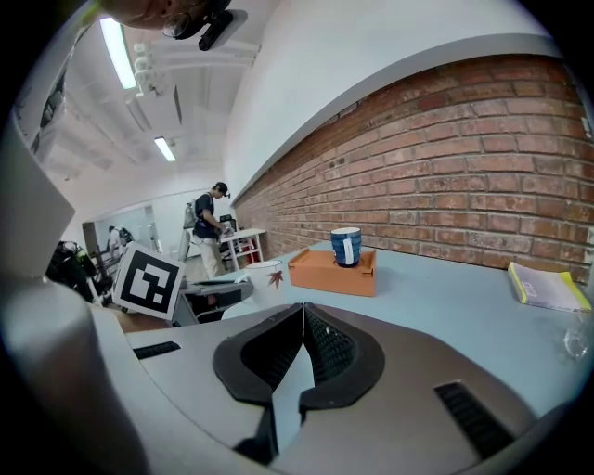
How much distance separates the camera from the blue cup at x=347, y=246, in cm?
30 cm.

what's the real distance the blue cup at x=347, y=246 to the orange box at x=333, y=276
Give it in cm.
9 cm.

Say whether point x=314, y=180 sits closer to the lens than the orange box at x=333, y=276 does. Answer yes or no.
No.

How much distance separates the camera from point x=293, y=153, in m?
0.95 m.

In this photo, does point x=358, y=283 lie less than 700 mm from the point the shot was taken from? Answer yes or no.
Yes.

